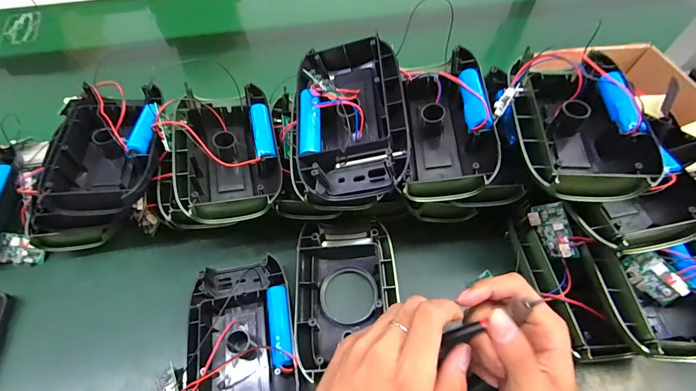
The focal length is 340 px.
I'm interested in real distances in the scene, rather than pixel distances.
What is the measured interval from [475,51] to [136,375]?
108.5 centimetres

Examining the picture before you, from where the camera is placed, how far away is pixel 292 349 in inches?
11.51

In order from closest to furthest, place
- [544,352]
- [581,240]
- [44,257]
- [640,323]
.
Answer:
[544,352] < [640,323] < [581,240] < [44,257]

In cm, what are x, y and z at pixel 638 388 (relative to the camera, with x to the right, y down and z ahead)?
(26.3, 17.5, 30.6)

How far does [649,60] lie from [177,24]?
2.988 feet

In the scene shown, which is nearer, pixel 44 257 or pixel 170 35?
pixel 44 257

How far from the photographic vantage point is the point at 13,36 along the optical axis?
0.629 metres

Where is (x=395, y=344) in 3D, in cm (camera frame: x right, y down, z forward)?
(3.2, 10.1, 22.9)

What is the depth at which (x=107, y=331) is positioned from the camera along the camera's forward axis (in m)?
0.347

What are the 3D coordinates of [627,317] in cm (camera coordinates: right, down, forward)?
(22.9, 10.0, 27.6)

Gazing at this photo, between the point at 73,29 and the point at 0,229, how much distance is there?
0.717 m

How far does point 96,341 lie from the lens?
13.43 inches

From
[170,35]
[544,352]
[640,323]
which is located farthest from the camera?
[170,35]

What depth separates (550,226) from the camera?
1.079 ft

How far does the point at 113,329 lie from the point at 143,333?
0.033 metres

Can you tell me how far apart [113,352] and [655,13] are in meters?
1.558

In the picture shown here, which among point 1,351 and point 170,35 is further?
point 170,35

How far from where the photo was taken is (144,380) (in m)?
0.318

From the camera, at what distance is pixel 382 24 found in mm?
968

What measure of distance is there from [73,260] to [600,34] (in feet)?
4.505

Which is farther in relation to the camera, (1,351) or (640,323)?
(1,351)

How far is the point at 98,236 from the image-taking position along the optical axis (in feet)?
1.182

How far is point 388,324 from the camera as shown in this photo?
0.807 ft
